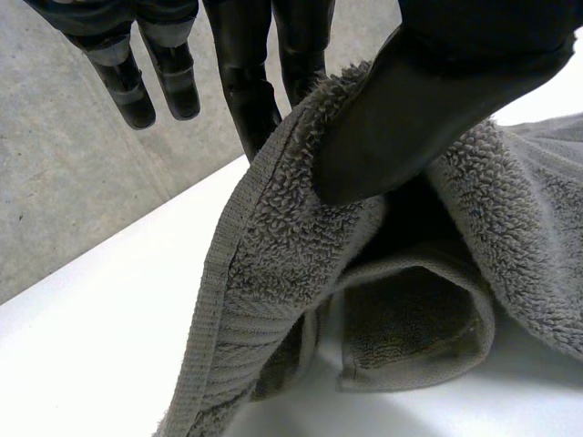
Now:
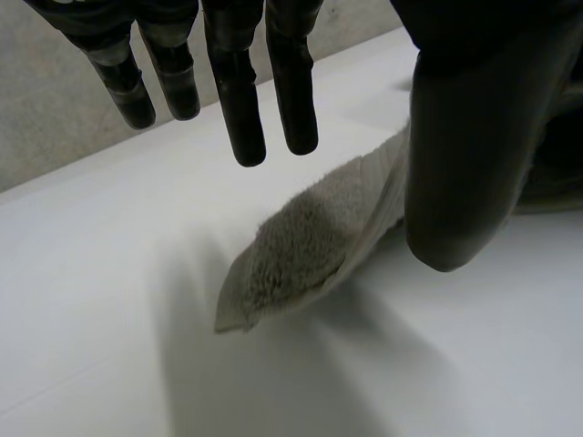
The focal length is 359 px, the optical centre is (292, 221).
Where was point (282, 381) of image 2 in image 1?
out of view
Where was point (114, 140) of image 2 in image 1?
[20, 288]
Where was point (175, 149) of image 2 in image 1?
[86, 300]
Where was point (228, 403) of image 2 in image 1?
out of view
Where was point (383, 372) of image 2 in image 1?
out of view
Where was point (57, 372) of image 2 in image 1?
out of view
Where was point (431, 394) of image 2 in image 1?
out of view
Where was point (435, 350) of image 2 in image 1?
out of view
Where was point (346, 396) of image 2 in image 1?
out of view
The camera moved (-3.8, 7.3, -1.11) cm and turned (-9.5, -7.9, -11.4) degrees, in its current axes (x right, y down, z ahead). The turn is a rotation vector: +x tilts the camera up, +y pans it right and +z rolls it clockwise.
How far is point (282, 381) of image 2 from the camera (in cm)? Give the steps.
Same point in image 1: out of view, so can't triangulate
Depth: about 14.5 cm
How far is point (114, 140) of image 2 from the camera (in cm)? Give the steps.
Same point in image 1: (20, 288)
Lens distortion: small
With the camera's turn undone = (20, 288) rotated by (9.5, 7.9, 11.4) degrees = (90, 180)
Disparity in y = 180 - 140 = 40 px
Pixels from centre = 180 - 221 = -41 px
Depth = (focal length * move down - pixels from centre * move ahead) / disparity = (359 * 7.3 - (-41) * (-1.11)) / 40 = (2620.7 - 45.51) / 40 = 2575.19 / 40 = 64.4 cm
